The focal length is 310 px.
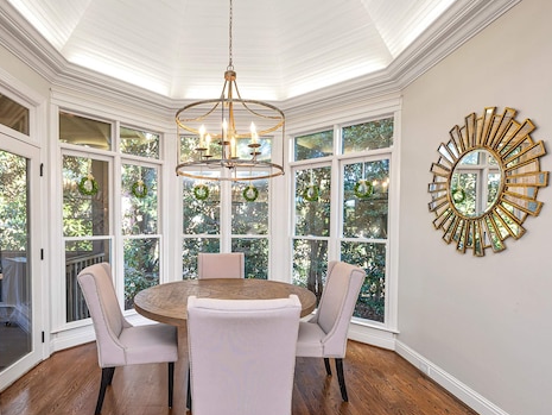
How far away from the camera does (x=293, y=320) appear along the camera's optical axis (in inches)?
53.7

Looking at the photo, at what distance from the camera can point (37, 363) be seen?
8.67 feet

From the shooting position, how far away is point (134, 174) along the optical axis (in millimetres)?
3729

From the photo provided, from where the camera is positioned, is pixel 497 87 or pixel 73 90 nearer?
pixel 497 87

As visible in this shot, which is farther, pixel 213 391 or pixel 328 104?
pixel 328 104

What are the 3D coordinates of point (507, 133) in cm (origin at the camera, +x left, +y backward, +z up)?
(-146, -212, 46)

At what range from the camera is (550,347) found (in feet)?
5.90

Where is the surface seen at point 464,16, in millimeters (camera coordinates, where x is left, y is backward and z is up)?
(-1326, -2399, 1345)

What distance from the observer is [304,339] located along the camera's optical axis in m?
2.20

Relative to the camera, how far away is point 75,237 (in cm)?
314

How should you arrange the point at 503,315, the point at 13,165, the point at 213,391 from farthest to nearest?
the point at 13,165
the point at 503,315
the point at 213,391

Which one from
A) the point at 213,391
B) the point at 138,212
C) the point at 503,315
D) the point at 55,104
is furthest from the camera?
the point at 138,212

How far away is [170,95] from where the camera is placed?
396cm

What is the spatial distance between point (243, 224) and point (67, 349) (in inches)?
94.6

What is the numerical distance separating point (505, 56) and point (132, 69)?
11.4ft

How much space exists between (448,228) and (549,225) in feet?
2.58

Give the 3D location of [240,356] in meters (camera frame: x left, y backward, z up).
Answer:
(0.16, -1.36, -0.67)

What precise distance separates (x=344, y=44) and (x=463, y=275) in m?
2.58

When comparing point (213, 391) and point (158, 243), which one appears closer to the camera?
point (213, 391)

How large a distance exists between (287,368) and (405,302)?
2.13 metres

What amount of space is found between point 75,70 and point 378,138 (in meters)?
3.16

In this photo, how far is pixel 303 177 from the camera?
13.4 ft

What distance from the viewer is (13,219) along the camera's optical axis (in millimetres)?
2483
